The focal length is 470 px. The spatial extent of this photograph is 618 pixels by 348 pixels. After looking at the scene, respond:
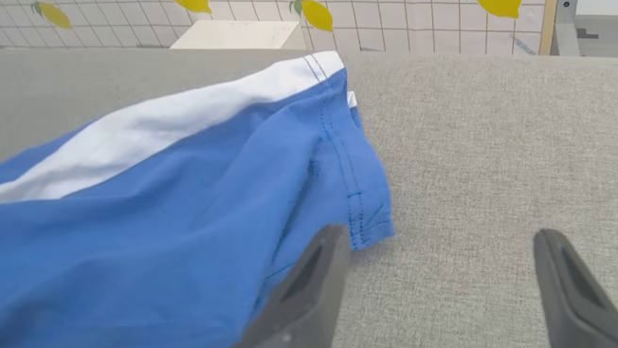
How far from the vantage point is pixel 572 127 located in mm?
258

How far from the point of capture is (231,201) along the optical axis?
0.721 feet

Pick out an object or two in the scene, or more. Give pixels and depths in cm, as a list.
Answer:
- garment (102, 256): 19.4 cm

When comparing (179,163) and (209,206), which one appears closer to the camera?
(209,206)

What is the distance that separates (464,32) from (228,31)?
1.481ft

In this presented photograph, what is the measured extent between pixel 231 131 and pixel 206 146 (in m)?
0.015

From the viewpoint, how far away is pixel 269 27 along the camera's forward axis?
37.36 inches

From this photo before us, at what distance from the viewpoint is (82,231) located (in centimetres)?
24.7

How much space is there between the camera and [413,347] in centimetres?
18.5

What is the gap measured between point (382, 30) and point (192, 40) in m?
0.363

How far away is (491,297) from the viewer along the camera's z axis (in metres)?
0.190

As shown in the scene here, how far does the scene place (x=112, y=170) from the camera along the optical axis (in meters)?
0.267

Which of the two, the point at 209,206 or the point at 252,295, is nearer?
the point at 252,295

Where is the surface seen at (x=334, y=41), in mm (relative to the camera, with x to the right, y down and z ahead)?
(52, -259, 940)

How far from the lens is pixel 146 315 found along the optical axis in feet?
0.618

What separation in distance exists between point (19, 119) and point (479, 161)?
1.091 ft

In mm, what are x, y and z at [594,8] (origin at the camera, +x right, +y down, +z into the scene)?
(571, -342, 859)

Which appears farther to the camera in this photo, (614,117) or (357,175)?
(614,117)
